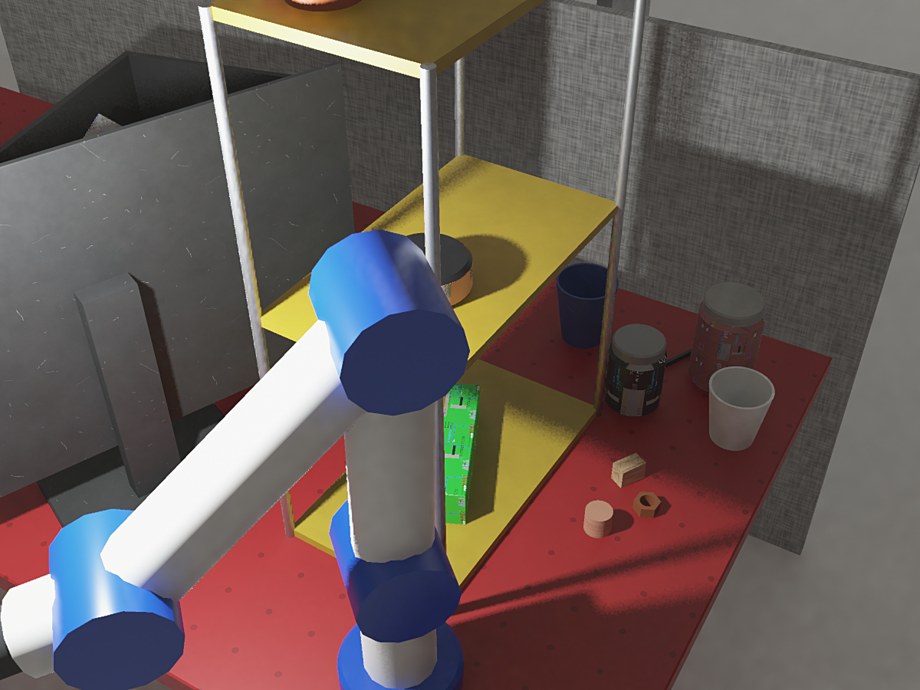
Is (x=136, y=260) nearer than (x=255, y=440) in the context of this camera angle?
No

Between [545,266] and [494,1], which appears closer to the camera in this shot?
[494,1]

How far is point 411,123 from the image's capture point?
74.46 inches

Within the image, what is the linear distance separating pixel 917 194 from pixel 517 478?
2.193 meters

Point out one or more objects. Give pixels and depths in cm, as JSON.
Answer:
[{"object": "cylinder", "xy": [598, 519], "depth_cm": 114.0}]

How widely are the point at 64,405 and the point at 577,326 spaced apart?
2.052 ft

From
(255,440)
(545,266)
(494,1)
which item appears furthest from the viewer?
(545,266)

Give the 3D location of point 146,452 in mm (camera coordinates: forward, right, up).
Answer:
(1162, -339, -117)

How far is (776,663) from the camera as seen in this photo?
71.36 inches

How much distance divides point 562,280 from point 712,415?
0.894 ft

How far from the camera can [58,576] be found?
774 millimetres

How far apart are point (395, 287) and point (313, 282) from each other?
8.1cm

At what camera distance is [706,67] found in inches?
60.80

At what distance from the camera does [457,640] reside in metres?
1.016

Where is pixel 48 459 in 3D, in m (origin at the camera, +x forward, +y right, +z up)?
(1.121, -0.430, -0.120)

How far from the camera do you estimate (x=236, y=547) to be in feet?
3.765

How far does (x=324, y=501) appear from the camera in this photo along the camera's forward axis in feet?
3.886

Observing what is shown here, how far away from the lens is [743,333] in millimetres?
1259
